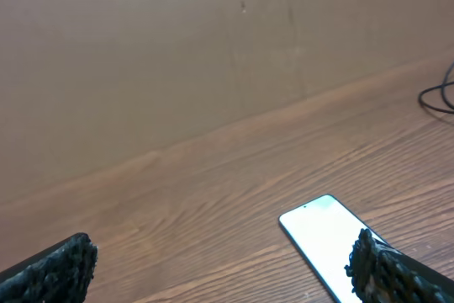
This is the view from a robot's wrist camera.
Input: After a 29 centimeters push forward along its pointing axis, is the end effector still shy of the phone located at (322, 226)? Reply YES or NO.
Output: NO
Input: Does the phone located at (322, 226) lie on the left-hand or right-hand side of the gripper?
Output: right
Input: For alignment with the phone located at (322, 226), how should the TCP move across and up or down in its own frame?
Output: right: 10.5 centimeters; down: 13.2 centimeters
